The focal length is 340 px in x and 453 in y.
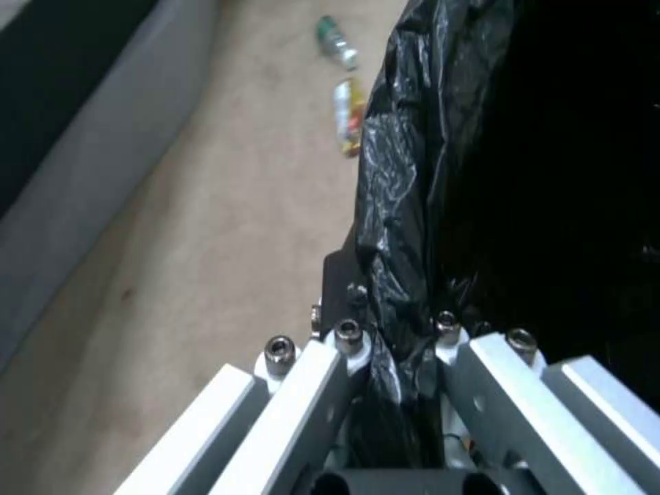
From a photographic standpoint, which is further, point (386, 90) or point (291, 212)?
point (291, 212)

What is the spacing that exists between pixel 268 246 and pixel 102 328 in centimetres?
28.1

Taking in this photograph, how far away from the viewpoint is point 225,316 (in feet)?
1.710

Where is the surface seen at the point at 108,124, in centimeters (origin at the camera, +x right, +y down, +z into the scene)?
(-45.6, -19.4, 68.7)

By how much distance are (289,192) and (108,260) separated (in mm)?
342

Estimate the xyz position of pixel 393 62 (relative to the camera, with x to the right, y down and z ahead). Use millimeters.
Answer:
(26, -56, 135)

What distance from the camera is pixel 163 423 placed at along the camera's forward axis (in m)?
0.445

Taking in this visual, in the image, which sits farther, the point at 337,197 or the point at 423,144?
the point at 337,197

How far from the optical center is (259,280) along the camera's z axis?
548 millimetres

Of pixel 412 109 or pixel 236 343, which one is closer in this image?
pixel 412 109

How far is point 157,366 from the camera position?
0.488 metres

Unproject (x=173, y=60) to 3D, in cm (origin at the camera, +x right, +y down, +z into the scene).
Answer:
(-36.9, -33.6, 79.0)

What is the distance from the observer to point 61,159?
595mm

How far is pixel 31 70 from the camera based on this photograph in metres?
0.533

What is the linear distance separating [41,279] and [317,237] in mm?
480

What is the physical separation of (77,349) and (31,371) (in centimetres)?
7.0

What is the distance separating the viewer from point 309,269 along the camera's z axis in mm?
547

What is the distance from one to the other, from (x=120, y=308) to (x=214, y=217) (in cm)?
19.3

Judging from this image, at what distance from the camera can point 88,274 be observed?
59.3 centimetres

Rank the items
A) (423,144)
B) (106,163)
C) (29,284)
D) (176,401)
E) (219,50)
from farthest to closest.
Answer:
(219,50) > (106,163) > (29,284) > (176,401) > (423,144)

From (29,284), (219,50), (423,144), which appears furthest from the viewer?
(219,50)

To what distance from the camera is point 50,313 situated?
56.1cm

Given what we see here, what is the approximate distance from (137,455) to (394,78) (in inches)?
18.91
